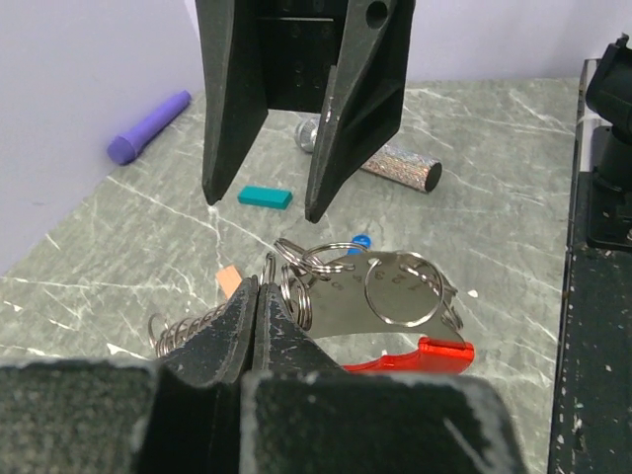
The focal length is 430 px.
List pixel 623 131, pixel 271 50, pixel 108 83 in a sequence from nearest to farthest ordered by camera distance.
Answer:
pixel 271 50 → pixel 623 131 → pixel 108 83

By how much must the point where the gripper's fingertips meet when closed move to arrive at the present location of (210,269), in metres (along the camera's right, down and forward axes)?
(-0.112, 0.021, 0.373)

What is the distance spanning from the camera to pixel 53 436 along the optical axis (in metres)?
0.029

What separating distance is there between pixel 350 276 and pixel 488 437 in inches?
4.74

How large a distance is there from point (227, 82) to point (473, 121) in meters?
0.531

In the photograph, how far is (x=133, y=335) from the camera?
1.538 feet

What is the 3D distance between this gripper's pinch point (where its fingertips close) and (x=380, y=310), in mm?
43

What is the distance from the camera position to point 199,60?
918mm

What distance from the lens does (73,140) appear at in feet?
2.230

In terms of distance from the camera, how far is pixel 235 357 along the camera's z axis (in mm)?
81

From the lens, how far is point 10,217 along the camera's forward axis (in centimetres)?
60.3

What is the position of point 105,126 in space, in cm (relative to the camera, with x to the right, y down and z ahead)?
(-37.7, -19.7, 73.0)

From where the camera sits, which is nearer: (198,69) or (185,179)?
(185,179)

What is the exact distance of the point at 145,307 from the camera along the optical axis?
497 mm

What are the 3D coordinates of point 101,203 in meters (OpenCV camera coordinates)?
(-0.357, -0.055, 0.679)

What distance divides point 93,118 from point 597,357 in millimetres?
766

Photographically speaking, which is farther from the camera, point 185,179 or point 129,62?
point 129,62

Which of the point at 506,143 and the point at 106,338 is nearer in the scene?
the point at 106,338

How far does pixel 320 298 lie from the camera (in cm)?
15.1

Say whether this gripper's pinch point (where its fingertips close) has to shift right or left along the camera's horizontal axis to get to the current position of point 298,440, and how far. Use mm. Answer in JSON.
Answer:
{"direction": "right", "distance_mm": 18}

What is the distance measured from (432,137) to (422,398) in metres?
0.626

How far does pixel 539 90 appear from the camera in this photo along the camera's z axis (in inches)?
25.63

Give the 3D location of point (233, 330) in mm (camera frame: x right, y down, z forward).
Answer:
(-19, 22, 97)

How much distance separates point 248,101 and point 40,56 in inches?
23.73

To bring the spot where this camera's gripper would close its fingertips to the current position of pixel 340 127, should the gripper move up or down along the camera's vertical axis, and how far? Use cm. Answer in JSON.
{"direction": "up", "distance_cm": 6.2}

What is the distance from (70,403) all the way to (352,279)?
0.413 ft

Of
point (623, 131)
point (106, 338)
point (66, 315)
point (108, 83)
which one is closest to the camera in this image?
point (623, 131)
